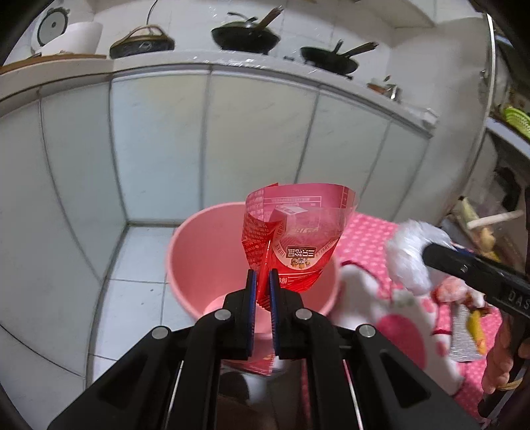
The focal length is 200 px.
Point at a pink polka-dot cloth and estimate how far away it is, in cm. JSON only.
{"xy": [361, 244], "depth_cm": 30.8}
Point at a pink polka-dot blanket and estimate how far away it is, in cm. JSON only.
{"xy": [416, 324], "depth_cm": 19.8}
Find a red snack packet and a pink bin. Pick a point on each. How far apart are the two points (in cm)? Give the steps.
Red snack packet: at (293, 226), depth ≈ 13.0 cm
Pink bin: at (207, 265), depth ≈ 33.5 cm
Difference across the image ≈ 13.4 cm
Depth difference = 33.5 − 13.0 = 20.5 cm
Total distance = √(difference across the image² + depth difference²) = √(13.4² + 20.5²) = 24.5 cm
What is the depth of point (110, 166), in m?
0.608
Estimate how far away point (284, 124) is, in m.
0.693
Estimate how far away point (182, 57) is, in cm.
45.3
